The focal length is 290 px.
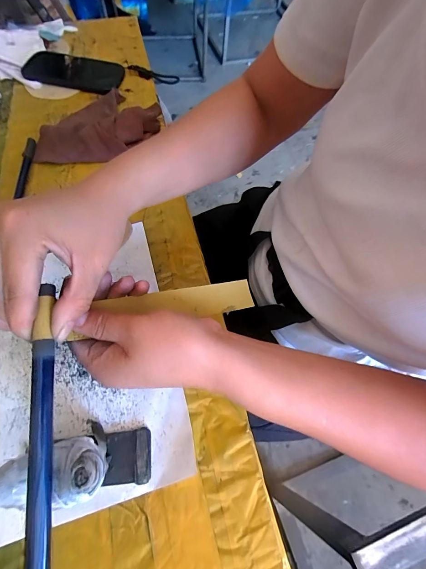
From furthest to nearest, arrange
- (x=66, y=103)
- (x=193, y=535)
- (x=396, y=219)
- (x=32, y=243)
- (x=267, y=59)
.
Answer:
1. (x=66, y=103)
2. (x=267, y=59)
3. (x=193, y=535)
4. (x=396, y=219)
5. (x=32, y=243)

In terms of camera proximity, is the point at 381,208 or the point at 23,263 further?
the point at 381,208

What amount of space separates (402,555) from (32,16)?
1.546 metres

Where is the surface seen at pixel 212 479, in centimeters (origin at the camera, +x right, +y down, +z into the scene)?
(-0.1, 17.0, 27.0)

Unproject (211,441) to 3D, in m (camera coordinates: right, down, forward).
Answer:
(-0.002, 0.145, 0.283)

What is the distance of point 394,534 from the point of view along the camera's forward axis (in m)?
0.457

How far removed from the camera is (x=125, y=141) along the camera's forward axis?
1.347ft

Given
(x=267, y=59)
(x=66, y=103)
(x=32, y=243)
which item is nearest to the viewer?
(x=32, y=243)

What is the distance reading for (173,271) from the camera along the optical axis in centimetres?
35.0

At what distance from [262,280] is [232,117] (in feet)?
0.643

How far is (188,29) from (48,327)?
215.8 cm

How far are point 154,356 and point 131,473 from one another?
141 millimetres

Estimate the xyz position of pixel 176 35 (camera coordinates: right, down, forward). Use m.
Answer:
(-0.218, -1.480, 1.628)

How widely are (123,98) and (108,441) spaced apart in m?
0.504

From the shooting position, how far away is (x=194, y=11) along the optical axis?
64.16 inches

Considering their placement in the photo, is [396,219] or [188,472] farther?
[188,472]

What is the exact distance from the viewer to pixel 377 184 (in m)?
0.198

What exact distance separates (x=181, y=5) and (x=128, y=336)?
7.523ft

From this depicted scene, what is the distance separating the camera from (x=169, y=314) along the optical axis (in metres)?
0.207

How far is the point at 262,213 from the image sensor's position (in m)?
0.439

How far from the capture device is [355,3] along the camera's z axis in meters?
0.194

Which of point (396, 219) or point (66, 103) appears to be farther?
point (66, 103)

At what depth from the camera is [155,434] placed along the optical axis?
0.924 feet
